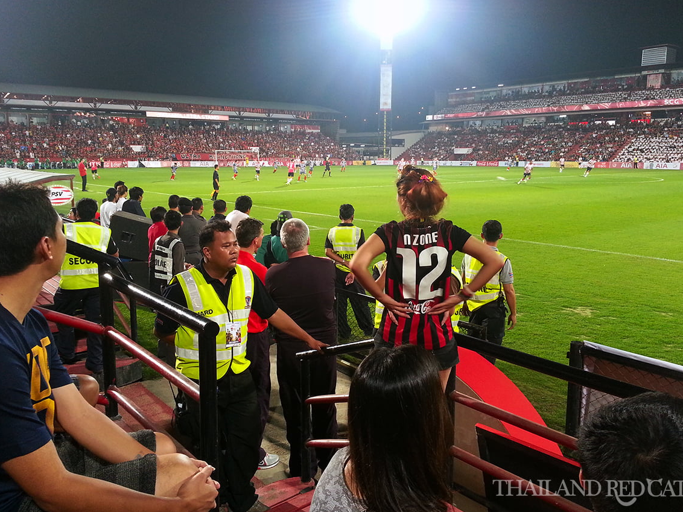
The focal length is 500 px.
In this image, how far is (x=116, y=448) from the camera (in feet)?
6.69

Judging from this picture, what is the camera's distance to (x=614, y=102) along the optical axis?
70.7 m

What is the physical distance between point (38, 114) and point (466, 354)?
7376 centimetres

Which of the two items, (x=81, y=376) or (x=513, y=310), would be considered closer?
(x=81, y=376)

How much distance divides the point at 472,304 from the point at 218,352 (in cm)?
393

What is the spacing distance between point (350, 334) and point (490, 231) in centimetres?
292

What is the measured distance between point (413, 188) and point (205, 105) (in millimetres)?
80627

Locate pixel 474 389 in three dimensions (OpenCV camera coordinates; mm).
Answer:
(1114, 1123, 4220)

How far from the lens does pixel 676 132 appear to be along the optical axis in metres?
61.3

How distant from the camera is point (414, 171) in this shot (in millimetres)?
3466

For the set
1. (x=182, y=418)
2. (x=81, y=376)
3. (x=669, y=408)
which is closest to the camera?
(x=669, y=408)

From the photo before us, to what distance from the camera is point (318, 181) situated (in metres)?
38.5

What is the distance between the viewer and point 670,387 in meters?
3.15

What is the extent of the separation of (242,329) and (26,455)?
2.14 metres

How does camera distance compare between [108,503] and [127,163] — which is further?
[127,163]

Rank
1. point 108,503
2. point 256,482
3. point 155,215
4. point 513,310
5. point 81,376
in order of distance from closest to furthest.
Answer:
point 108,503 < point 81,376 < point 256,482 < point 513,310 < point 155,215

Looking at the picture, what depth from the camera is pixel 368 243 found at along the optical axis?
3419 millimetres

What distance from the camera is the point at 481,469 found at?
260cm

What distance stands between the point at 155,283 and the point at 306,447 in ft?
16.2

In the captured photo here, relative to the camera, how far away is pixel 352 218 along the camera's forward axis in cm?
814

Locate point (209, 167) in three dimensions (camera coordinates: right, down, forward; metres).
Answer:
(-15.44, -10.37, 58.54)

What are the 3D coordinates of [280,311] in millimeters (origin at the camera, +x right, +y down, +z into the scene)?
(-481, 435, 3928)

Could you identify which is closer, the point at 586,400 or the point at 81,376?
the point at 81,376
